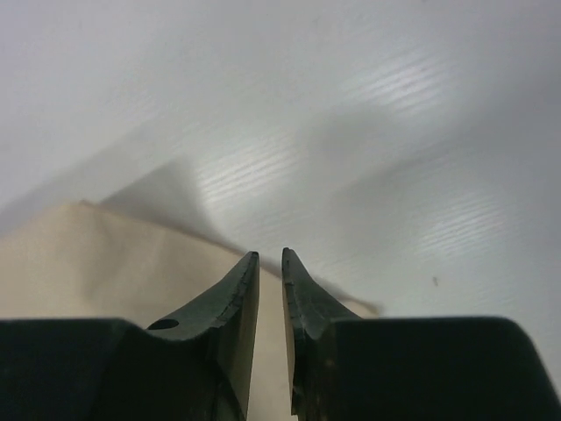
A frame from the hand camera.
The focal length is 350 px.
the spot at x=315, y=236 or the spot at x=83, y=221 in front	the spot at x=315, y=236
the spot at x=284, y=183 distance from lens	219 mm
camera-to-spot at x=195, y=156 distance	227 mm
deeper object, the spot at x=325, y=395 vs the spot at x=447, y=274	the spot at x=447, y=274
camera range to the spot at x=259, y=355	254 mm
